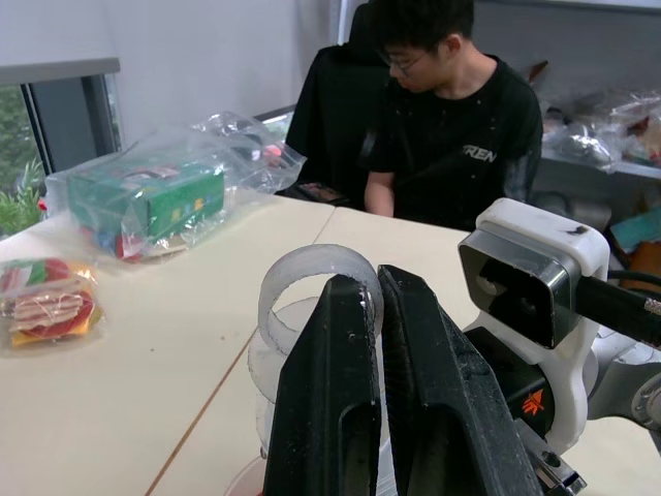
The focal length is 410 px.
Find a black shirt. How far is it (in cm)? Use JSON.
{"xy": [462, 154], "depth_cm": 89.5}
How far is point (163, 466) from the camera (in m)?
0.290
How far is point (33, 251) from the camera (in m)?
0.471
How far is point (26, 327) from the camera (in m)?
0.355
